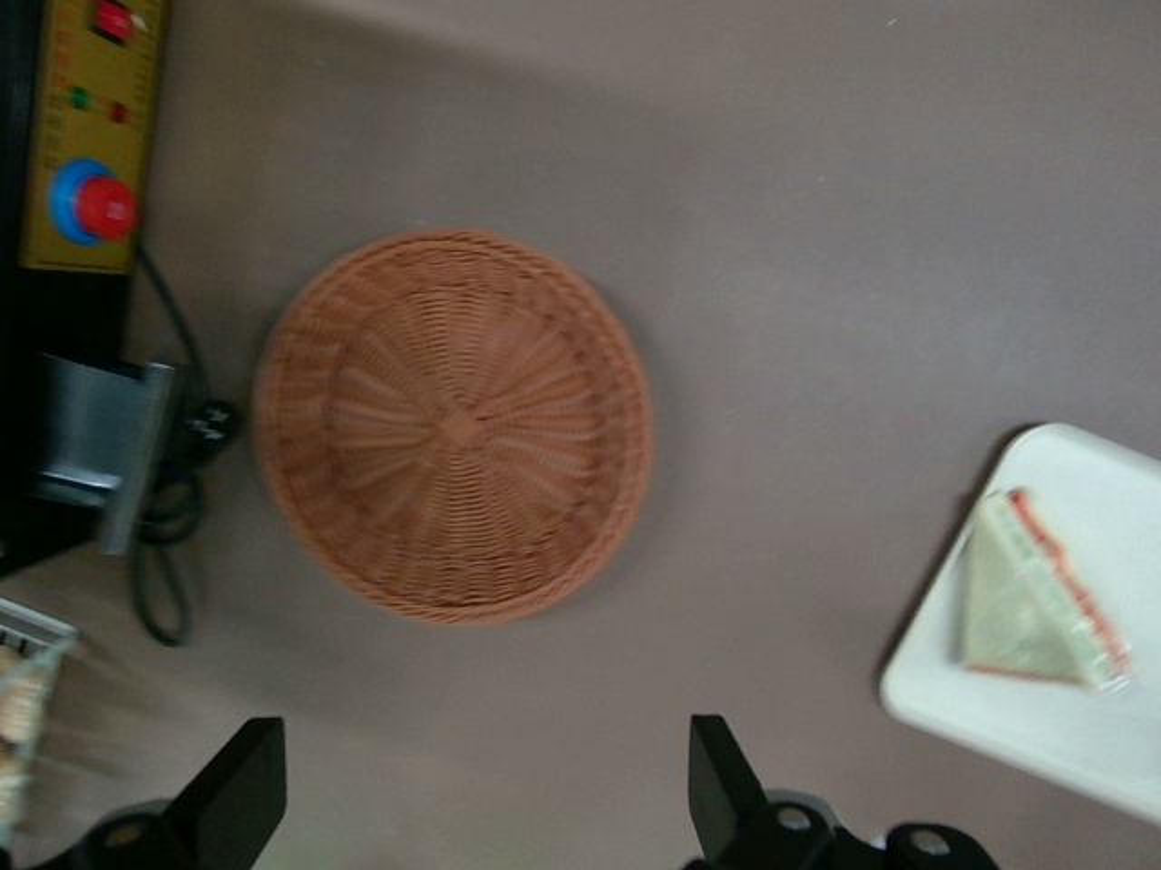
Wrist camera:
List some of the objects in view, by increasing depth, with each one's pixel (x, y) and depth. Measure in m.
1. yellow black control box: [98, 66], 0.465 m
2. white rectangular tray: [1102, 497], 0.538 m
3. round brown wicker basket: [456, 425], 0.553 m
4. wrapped triangular sandwich: [1027, 613], 0.558 m

